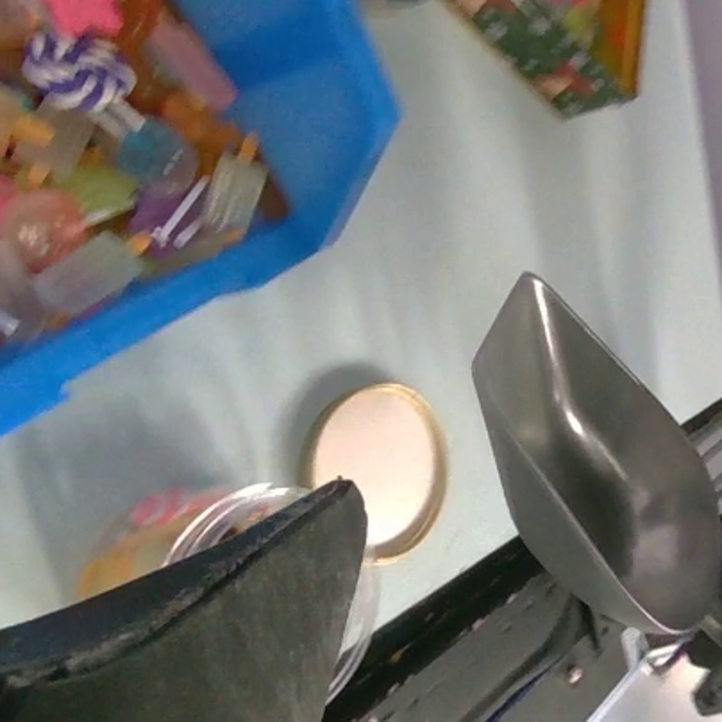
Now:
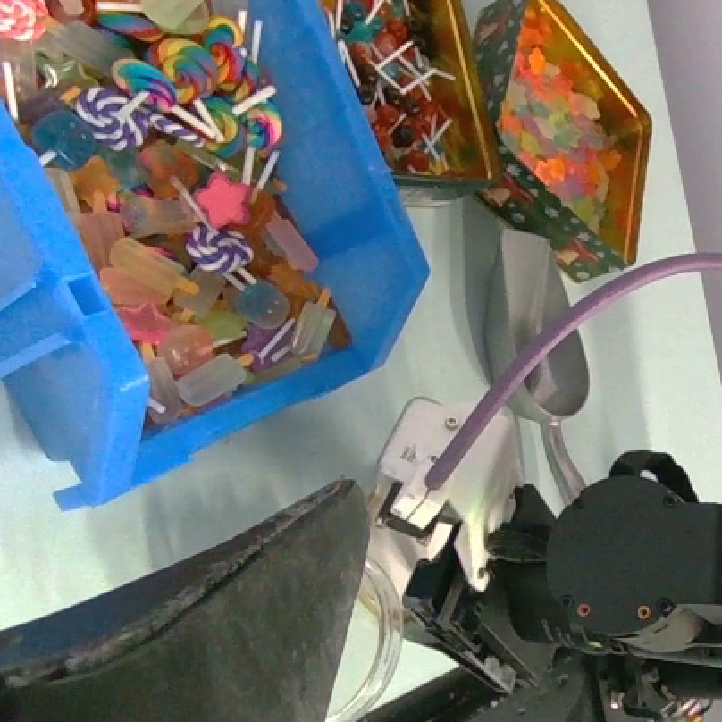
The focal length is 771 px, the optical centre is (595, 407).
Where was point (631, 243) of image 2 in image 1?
[632, 70]
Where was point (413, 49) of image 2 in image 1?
out of view
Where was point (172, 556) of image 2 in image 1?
[67, 514]
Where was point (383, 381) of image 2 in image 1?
[333, 253]
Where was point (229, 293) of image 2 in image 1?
[103, 141]
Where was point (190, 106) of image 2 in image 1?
out of view
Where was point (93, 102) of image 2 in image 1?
out of view
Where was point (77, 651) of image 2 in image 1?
on the gripper
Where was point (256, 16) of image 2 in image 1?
out of view
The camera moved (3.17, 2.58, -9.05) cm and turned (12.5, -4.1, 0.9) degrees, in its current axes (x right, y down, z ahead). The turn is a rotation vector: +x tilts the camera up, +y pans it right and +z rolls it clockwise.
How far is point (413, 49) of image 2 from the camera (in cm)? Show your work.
Match in image 1: out of view, so can't triangulate
Depth by eye ≈ 51.1 cm
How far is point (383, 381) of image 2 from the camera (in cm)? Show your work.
Match in image 1: (333, 253)
Lens distortion: small
Corrected for the turn = (333, 253) rotated by (-12.5, 4.1, -0.9) degrees = (397, 428)
Shift in y = 428 - 381 = 47 px
Pixels from centre = 428 - 407 = 21 px
Depth = (focal length × move down - pixels from centre × move ahead) / shift = (771 × 2.58 - 21 × (-9.05)) / 47 = (1989.18 - (-190.05)) / 47 = 2179.23 / 47 = 46.4 cm
